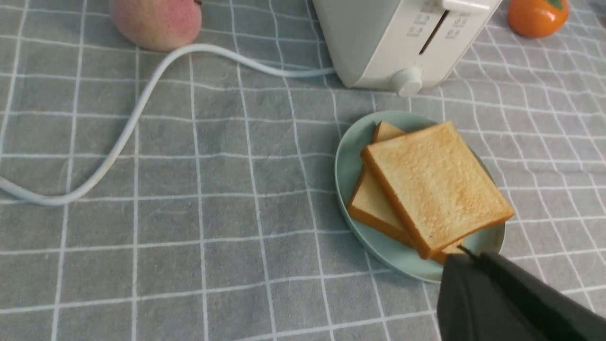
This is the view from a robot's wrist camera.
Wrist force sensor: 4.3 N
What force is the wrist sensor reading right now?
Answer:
4.3 N
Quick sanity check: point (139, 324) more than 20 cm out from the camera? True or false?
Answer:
True
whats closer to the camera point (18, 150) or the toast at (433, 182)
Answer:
point (18, 150)
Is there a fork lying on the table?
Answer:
No, there is no fork in view.
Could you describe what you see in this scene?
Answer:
A grey surface with a pattern of pale grid lines holds a green plate of toasted bread slices. Behind it is a white appliance with a cord running off to the left, along with a reddish round fruit and an orange one near the top edge. A dark gripper reaches in at the lower right.
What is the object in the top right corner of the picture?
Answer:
An orange fruit with a green top
